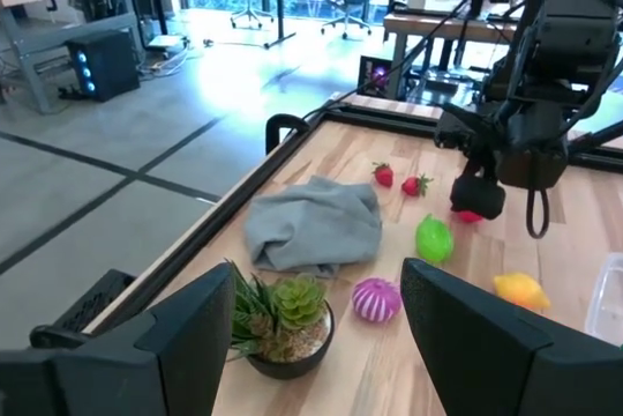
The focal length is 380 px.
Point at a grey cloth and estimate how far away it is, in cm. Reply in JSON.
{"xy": [313, 224], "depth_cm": 50.8}
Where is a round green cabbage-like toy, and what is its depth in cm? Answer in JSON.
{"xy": [435, 244], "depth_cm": 50.2}
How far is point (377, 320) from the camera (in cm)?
43.3
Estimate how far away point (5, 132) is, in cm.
284.2
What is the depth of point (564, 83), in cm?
37.3
